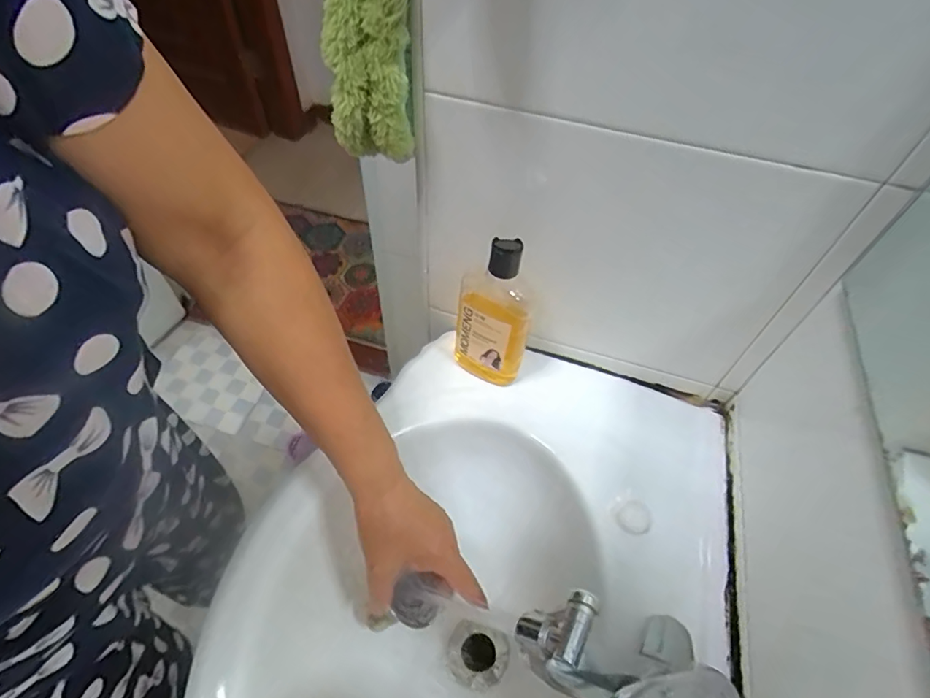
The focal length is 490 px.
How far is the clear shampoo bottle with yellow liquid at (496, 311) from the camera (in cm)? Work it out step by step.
Opposite edges: (500, 238), (488, 382)
True size ≈ 14.1 cm
Apparent size = √((500 − 488)² + (382 − 238)²) = 144 px
Depth = focal length × true size / apparent size = 490 × 14.1 / 144 = 48.0 cm
